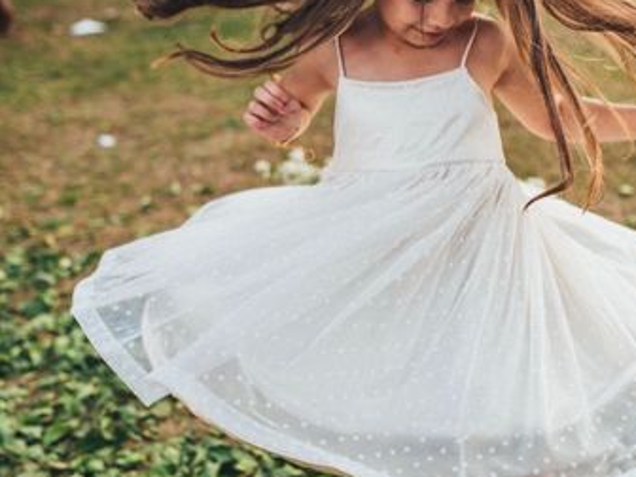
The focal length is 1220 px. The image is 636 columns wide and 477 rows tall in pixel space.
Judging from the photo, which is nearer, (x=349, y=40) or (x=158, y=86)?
(x=349, y=40)

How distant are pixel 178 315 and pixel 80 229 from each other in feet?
8.10

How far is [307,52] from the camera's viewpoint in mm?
2680

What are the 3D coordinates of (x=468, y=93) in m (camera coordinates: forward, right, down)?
(2.61, 0.32, -0.31)

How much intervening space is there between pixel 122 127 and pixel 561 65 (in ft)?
12.2

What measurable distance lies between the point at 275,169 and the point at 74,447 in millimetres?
2028

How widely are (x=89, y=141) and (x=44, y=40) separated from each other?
68.3 inches

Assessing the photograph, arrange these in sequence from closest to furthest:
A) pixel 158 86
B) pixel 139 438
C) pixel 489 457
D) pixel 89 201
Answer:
pixel 489 457, pixel 139 438, pixel 89 201, pixel 158 86

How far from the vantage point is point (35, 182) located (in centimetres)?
546

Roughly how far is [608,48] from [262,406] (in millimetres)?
1129

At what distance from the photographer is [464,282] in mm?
2557

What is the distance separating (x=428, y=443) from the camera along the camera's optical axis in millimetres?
2382

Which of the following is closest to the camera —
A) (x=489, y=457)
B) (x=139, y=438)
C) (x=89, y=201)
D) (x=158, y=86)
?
(x=489, y=457)

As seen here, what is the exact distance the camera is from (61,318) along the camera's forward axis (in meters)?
4.31

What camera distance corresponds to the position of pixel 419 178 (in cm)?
263

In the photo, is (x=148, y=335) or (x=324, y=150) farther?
(x=324, y=150)

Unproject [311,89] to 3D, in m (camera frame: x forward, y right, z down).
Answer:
(2.78, -0.01, -0.34)

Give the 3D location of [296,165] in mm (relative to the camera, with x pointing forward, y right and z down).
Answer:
(5076, -89, -302)

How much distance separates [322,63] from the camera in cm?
271

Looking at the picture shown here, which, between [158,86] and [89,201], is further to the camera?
[158,86]

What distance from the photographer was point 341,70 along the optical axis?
8.80 feet

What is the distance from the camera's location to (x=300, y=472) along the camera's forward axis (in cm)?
348

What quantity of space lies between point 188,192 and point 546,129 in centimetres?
268
